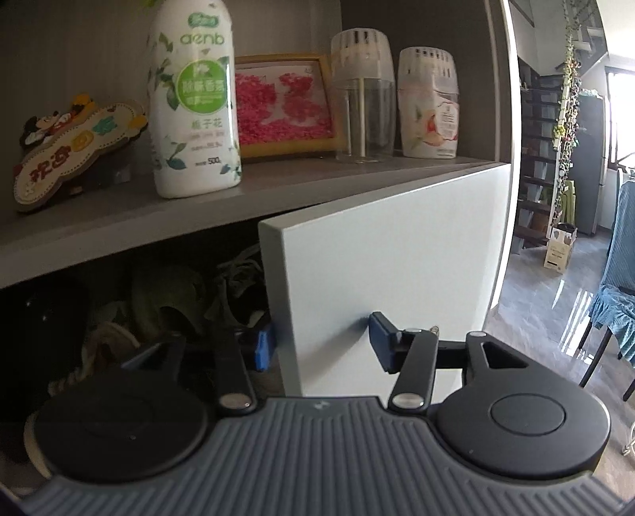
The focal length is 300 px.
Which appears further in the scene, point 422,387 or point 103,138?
point 103,138

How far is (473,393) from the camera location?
0.180ft

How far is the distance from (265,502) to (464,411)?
0.135 feet

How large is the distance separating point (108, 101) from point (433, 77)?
0.44 m

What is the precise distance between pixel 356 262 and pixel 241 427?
88 mm

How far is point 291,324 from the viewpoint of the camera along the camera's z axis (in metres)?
0.11

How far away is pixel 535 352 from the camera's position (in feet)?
3.87

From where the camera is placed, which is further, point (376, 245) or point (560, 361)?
point (560, 361)

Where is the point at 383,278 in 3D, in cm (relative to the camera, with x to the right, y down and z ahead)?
(2.9, 1.1, 14.3)

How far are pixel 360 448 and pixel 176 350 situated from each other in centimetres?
5.8

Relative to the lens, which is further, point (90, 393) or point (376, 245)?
point (376, 245)

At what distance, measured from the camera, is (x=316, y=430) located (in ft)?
0.16

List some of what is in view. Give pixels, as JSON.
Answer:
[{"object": "door", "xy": [397, 254]}]

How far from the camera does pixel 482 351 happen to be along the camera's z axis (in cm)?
7.2

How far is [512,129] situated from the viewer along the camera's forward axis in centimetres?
32.7

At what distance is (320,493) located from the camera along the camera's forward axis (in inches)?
1.32

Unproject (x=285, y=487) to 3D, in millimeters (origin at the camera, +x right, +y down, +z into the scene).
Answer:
(-6, 35, 34)

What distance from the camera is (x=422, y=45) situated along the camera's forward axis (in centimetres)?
38.7
